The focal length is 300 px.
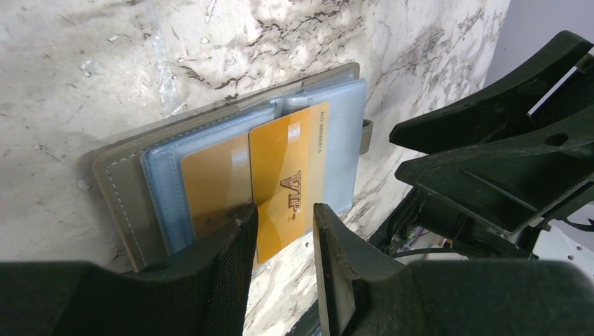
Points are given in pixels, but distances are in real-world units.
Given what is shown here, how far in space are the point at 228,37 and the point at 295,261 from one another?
0.169 meters

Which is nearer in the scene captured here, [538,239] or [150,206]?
[150,206]

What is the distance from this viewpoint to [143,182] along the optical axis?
0.345 ft

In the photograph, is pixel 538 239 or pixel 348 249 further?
pixel 538 239

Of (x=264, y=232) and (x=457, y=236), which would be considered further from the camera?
(x=457, y=236)

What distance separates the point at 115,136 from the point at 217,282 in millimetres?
61

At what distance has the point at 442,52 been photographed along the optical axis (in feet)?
1.048

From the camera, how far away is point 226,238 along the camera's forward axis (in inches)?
3.80

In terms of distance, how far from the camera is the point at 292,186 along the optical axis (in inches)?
6.52

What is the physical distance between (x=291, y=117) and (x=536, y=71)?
0.160 meters

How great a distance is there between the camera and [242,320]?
10.9 centimetres

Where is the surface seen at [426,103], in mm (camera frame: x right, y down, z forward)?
(143, -77, 341)

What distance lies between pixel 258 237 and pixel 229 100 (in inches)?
2.88

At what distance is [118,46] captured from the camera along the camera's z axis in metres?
0.090

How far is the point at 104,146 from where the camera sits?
0.098 m

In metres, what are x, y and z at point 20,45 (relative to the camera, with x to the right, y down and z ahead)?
(-0.069, -0.031, 0.075)

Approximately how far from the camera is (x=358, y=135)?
196 mm
